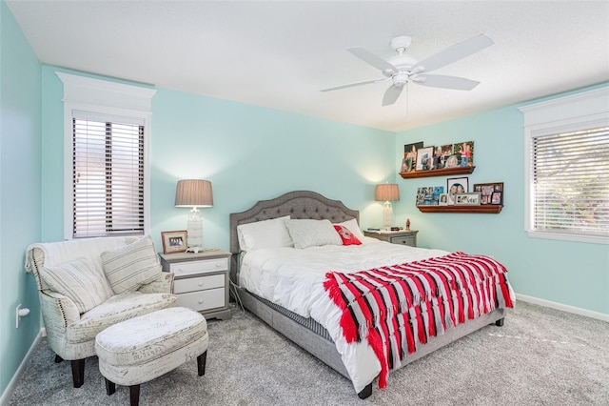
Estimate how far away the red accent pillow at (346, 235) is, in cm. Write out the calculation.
Edge pixels: (334, 224), (356, 245)
Physical size ≈ 39.3 cm
Size in pixels = √((356 - 334)² + (245 - 224)²) = 30 px
Focal length ≈ 310 px
Distance from the camera = focal length · physical size / size in pixels = 310 · 39.3 / 30 = 406.1 cm
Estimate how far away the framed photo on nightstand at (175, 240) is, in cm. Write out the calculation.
Edge pixels: (161, 242), (187, 242)
Physical size ≈ 26.9 cm
Size in pixels = 187 - 161 = 26 px
Distance from the camera = focal length · physical size / size in pixels = 310 · 26.9 / 26 = 320.7 cm
